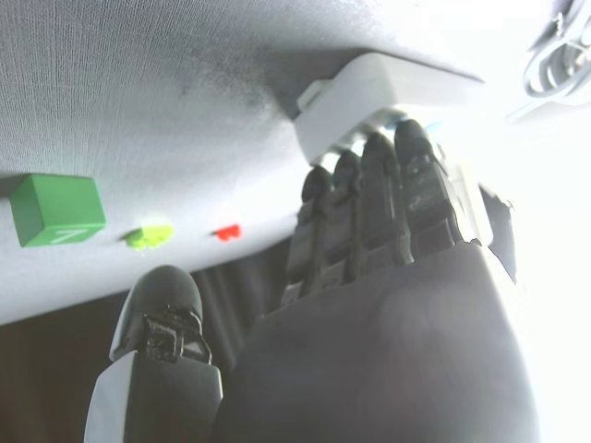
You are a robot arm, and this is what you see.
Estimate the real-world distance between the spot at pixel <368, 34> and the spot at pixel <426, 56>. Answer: 6.4 centimetres
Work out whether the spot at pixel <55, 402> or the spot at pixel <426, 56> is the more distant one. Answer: the spot at pixel <55, 402>
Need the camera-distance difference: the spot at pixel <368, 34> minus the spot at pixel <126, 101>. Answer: 2.3 centimetres
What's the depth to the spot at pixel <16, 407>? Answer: 57.3 centimetres
